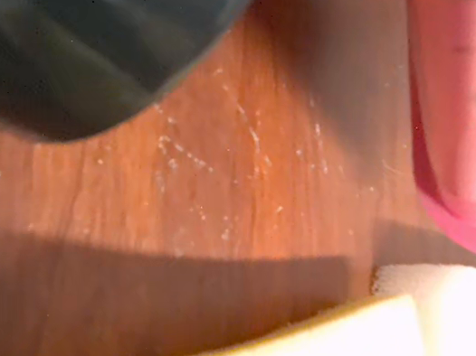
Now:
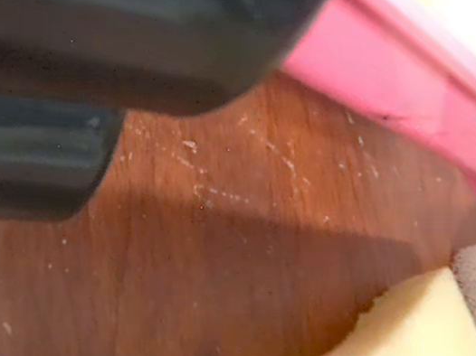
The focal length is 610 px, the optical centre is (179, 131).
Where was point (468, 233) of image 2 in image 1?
[388, 252]
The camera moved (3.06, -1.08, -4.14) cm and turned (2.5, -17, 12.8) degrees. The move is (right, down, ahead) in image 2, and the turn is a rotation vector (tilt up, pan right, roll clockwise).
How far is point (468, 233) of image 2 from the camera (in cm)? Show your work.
Match in image 1: (388, 252)
Lens distortion: small, but non-square pixels can throw off triangulation
Depth by eye ≈ 21.1 cm
